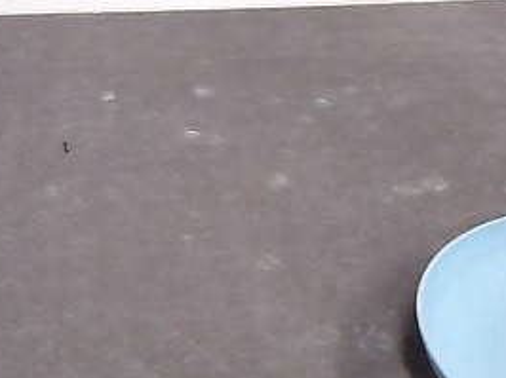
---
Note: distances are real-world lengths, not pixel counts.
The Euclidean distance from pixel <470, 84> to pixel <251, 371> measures thirty-seven centimetres.
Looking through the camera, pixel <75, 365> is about thirty-three centimetres away.
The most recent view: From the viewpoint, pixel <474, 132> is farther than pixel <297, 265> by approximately fifteen centimetres.
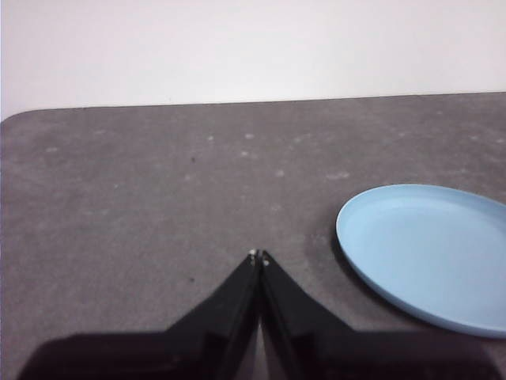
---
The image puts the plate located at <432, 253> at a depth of thirty-four centimetres.
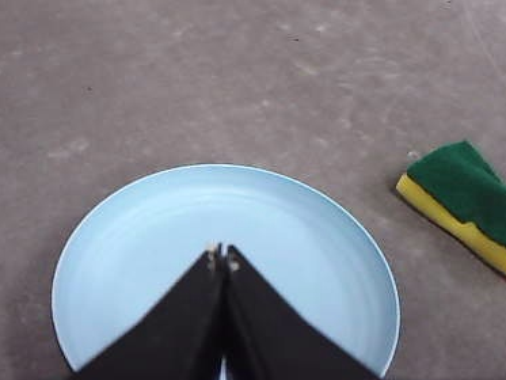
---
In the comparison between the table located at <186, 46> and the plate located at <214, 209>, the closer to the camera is the plate.
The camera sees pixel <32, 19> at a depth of sixty-two centimetres.
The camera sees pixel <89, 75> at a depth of fifty-six centimetres.
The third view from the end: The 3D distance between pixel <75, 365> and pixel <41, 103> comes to twenty-eight centimetres.
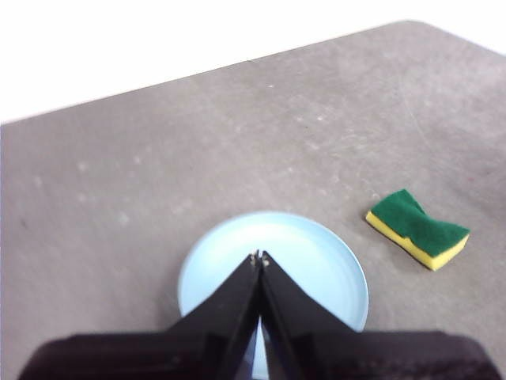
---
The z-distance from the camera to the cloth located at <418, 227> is forty-four centimetres.
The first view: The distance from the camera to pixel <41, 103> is fifty-eight centimetres.
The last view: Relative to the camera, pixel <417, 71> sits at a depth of eighty-three centimetres.
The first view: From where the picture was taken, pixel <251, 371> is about thirty-three centimetres away.
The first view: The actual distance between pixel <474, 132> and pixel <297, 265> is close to twenty centimetres.
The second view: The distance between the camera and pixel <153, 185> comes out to forty-six centimetres.
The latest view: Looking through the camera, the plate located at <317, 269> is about forty-three centimetres away.
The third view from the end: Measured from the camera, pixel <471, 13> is seventy-seven centimetres away.
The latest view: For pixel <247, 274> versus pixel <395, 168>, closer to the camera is pixel <247, 274>.
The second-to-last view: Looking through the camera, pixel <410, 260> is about forty-four centimetres away.
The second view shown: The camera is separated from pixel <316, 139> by sixty-one centimetres.
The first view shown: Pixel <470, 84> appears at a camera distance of sixty-three centimetres.
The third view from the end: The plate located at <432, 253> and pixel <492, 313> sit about seven centimetres from each other.
